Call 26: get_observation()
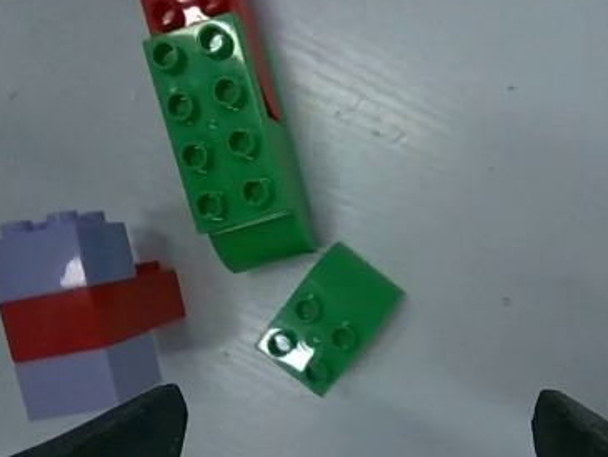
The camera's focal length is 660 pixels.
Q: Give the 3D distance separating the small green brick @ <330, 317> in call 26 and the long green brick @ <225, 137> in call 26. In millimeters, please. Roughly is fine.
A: 70
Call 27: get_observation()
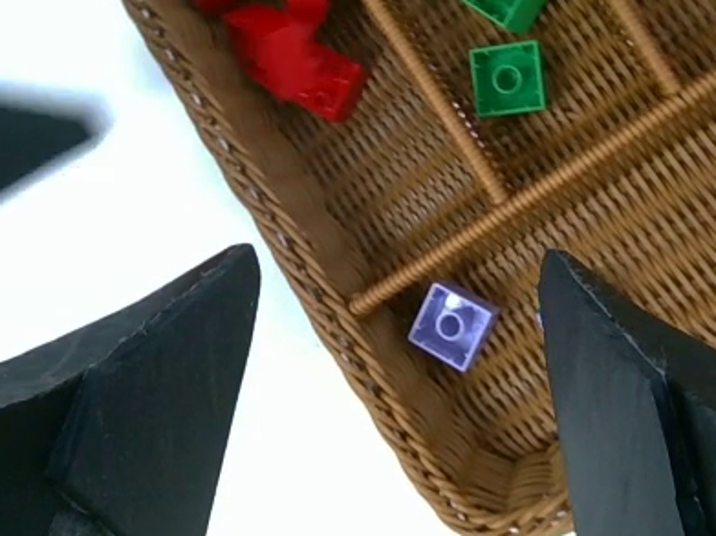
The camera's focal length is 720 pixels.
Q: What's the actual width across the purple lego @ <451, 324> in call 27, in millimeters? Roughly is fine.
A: 36
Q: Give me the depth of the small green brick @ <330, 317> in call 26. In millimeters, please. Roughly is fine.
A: 232
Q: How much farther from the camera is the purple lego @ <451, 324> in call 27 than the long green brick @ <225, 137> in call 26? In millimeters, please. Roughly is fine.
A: 143
